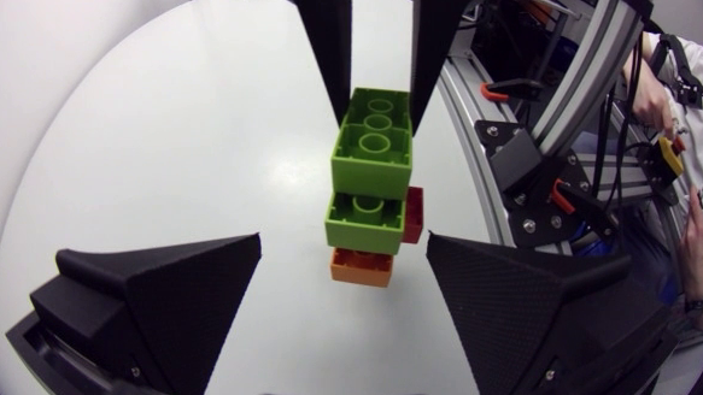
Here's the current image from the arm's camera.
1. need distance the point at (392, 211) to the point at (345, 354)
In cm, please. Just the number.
15.4
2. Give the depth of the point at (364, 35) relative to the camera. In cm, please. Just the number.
46.2
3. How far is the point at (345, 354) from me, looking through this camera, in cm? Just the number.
20.4
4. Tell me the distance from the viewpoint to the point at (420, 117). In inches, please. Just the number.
4.7
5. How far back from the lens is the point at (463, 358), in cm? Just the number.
20.1
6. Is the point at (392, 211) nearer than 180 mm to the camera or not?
yes
